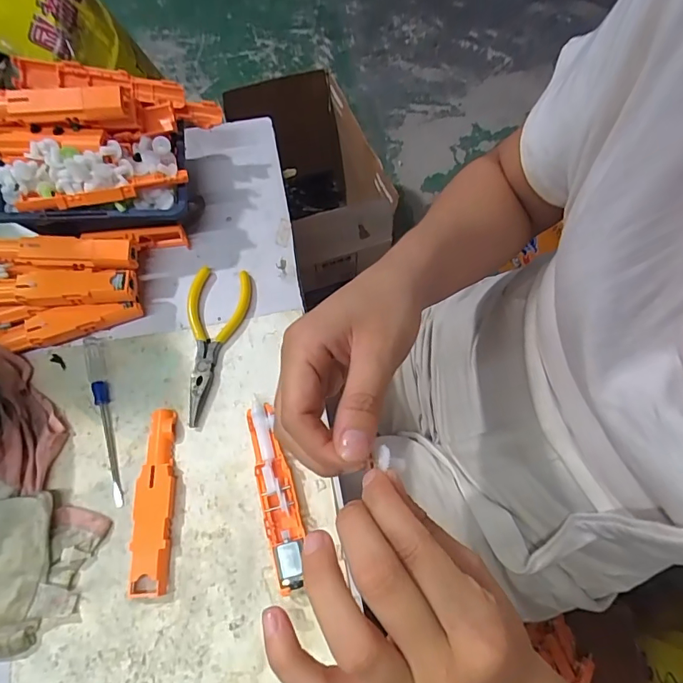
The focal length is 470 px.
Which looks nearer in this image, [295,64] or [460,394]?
[460,394]

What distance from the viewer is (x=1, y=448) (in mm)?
313

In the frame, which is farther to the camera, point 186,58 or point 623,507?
point 186,58

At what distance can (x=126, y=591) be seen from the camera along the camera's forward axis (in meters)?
0.296

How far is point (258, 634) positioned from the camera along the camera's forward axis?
29.0 cm

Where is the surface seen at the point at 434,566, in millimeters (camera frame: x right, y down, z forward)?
(34, 82, 171)

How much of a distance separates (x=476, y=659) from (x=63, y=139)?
404 mm

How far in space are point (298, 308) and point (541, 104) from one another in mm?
225

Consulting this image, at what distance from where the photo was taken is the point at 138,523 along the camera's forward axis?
0.307 metres

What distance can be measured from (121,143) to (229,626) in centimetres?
35.6

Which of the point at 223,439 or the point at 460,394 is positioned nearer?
the point at 223,439

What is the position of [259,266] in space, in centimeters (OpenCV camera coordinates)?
(-6.9, -6.3, 39.5)

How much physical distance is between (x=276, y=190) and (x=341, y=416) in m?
0.275

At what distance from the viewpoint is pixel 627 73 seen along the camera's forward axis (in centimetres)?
23.7

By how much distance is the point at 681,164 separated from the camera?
21.7cm

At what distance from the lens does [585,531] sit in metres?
0.358

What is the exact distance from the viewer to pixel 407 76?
4.332ft

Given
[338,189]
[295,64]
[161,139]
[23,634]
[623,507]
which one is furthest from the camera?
[295,64]

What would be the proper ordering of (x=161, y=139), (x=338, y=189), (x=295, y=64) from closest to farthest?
1. (x=161, y=139)
2. (x=338, y=189)
3. (x=295, y=64)

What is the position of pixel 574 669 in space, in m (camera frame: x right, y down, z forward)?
(0.375, 0.527, 0.754)

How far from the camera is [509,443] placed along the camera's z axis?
1.204ft

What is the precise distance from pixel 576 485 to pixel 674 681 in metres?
0.588

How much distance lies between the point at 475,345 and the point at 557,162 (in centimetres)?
16.1
